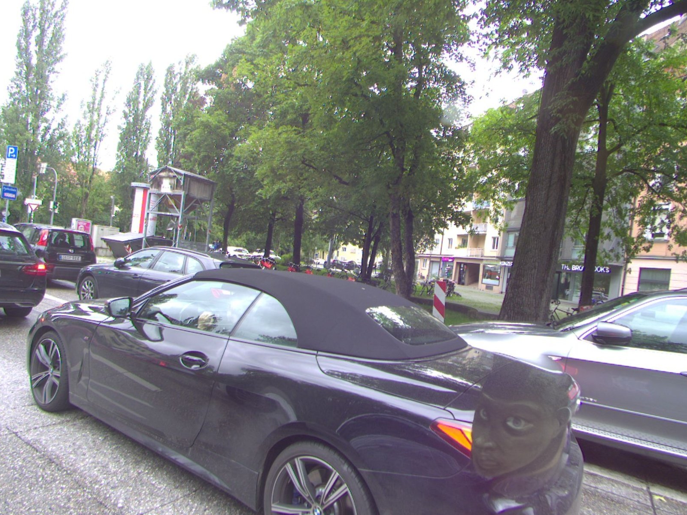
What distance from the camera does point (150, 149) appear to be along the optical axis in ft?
211

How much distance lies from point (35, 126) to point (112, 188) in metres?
20.3

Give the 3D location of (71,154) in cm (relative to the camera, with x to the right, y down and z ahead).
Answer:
(-3294, -1204, 5218)

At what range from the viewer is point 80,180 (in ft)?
192

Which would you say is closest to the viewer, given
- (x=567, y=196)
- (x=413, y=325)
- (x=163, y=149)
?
(x=413, y=325)

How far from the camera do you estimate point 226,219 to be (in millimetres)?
28515

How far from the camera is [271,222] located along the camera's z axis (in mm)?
33091

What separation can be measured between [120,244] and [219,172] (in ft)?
19.3

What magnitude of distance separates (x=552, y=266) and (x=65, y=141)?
57.5 meters

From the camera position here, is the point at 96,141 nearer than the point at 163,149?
Yes

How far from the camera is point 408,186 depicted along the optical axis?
1226 centimetres

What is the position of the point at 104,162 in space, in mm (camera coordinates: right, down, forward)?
(-32767, -12440, 58855)

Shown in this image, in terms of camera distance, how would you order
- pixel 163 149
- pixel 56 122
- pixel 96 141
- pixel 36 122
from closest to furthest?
pixel 36 122 < pixel 56 122 < pixel 96 141 < pixel 163 149

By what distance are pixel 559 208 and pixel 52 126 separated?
60897mm

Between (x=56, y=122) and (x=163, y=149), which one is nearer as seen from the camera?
(x=56, y=122)

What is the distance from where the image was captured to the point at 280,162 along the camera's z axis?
10.8m

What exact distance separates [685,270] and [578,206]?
13.2 meters

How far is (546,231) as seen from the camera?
30.9 ft

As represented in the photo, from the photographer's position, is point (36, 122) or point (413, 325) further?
point (36, 122)

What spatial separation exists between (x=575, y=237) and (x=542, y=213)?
13544 millimetres

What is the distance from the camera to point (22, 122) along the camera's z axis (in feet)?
158

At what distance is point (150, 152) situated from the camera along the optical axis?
2530 inches

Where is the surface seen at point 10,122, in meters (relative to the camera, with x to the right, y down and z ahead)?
(-38.70, -15.04, 50.14)
